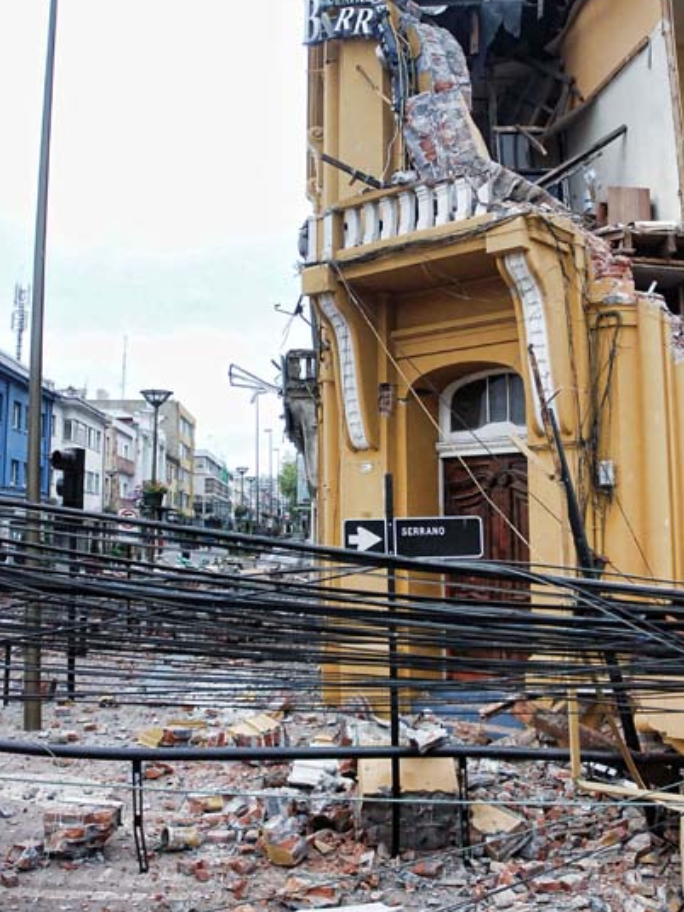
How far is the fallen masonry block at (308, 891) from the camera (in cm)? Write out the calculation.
Edges: (275, 892), (340, 892)
True span ≈ 41.0 cm
Span in the image = 340 − 275 = 65 px
Focal length ≈ 920 px
Distance from the camera = focal length × true span / span in the image = 920 × 41.0 / 65 = 580.3 cm
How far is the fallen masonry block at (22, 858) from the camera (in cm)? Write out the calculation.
Edges: (5, 857), (43, 857)
True span ≈ 25.9 cm
Span in the image = 43 − 5 = 38 px
Distance from the camera = focal length × true span / span in the image = 920 × 25.9 / 38 = 627.1 cm
